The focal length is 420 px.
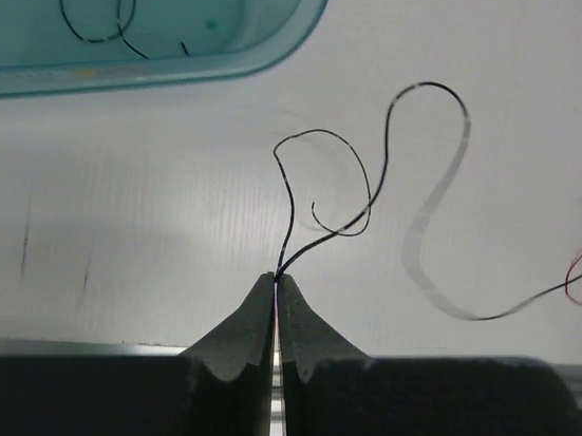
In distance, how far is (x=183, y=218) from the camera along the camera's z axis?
12.10 inches

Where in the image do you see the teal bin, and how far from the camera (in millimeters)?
[288,34], 244 millimeters

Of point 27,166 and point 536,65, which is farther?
point 536,65

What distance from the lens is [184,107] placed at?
305 mm

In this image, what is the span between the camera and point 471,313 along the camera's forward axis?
39.1 cm

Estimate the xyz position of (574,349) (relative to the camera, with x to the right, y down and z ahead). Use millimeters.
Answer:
(298, 139, 433)

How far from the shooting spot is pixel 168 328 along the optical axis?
307mm

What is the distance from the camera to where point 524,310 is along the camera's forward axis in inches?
16.16

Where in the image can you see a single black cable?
(365, 177)

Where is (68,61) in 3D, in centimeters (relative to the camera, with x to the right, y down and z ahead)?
(-15.1, -10.6, 27.9)

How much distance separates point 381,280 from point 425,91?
0.168 metres

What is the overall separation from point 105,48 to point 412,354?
0.350m

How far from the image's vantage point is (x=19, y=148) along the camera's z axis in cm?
27.4

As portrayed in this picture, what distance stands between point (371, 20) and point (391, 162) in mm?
117

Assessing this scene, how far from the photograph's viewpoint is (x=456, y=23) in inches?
14.74

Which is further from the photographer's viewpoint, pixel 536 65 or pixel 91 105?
pixel 536 65

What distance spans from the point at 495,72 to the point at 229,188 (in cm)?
27.0

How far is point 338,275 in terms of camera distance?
1.138 feet
